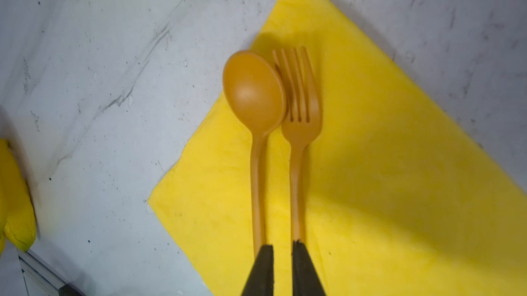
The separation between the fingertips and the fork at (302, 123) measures 6 cm.
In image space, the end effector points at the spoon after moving up.
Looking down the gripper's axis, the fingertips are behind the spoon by 5 cm.
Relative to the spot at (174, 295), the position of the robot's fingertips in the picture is higher.
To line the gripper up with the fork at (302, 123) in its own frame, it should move 1 cm right and 4 cm up.
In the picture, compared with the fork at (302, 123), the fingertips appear lower.
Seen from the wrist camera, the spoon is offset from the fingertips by 1 cm left.
